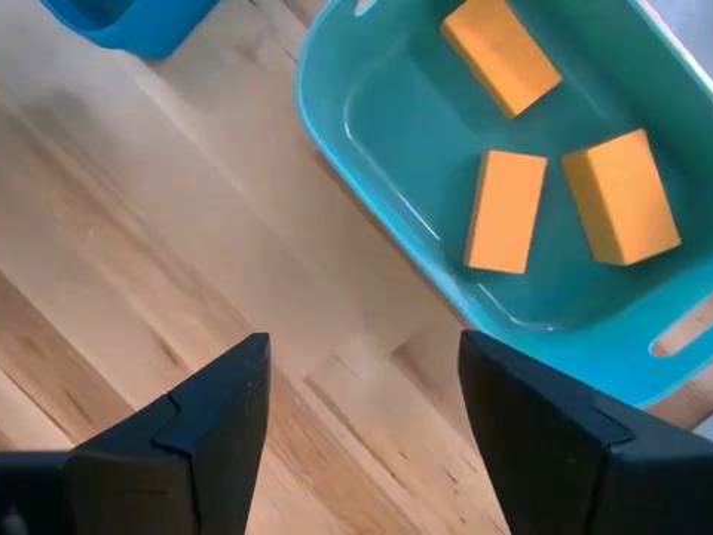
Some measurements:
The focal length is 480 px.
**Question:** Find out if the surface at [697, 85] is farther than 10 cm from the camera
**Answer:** Yes.

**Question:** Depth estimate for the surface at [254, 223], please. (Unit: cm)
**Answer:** 27.1 cm, roughly.

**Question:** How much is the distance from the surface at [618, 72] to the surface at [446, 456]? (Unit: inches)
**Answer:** Best guess: 9.0 in.

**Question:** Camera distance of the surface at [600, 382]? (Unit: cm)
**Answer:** About 22.1 cm from the camera.

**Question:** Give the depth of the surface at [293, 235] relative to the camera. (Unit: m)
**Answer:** Close to 0.273 m.

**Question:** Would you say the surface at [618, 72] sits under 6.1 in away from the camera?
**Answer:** No.

